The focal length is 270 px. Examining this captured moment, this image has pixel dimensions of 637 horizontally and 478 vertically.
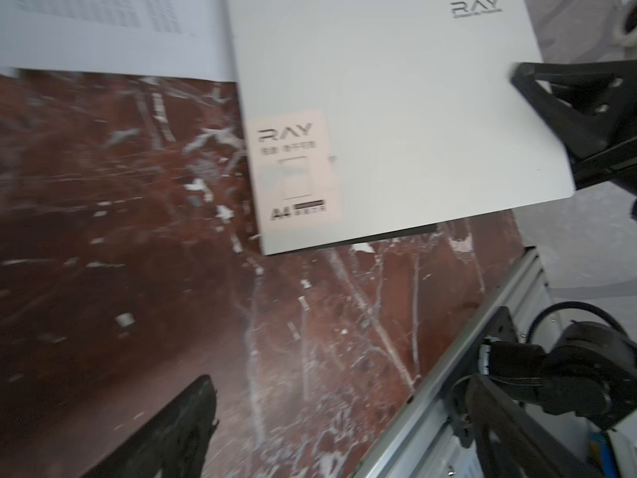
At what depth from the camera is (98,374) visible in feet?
0.493

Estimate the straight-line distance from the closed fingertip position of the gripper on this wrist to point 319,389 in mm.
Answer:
134

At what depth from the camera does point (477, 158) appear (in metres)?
0.190

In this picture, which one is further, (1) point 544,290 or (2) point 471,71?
(1) point 544,290

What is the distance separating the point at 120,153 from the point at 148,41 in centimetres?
7.9

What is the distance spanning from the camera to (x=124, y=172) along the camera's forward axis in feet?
0.562

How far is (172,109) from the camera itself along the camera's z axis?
192 mm

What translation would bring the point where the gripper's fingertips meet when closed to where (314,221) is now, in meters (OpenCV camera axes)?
(-0.010, -0.062, 0.098)

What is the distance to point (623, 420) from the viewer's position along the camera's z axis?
0.214 metres

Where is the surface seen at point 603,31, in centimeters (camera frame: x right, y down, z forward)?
(43.3, -29.4, 36.6)

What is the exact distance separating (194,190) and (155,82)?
72mm

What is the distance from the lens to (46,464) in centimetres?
13.6

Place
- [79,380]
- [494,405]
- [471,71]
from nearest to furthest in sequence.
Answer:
1. [494,405]
2. [79,380]
3. [471,71]

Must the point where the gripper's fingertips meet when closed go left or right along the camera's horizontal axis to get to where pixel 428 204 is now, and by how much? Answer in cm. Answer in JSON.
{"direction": "right", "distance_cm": 7.3}

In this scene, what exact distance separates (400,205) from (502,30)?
0.158 metres

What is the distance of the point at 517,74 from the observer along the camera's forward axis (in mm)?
190

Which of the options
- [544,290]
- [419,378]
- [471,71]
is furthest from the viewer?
[544,290]

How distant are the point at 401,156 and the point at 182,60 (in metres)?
0.170

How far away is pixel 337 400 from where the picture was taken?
220 mm

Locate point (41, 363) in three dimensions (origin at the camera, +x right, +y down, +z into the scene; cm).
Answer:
(-13.2, 5.6, 14.1)

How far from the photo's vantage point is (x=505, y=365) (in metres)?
0.297

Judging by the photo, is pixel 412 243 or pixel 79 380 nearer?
pixel 79 380

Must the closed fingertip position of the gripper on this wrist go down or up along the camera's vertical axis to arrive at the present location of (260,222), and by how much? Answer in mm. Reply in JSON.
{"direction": "up", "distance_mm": 61}

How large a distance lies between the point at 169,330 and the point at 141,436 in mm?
108

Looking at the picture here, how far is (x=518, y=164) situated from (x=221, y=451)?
0.901 feet

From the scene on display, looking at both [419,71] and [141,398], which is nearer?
[141,398]

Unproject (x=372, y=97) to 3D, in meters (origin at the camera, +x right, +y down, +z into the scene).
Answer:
(0.041, -0.099, 0.197)
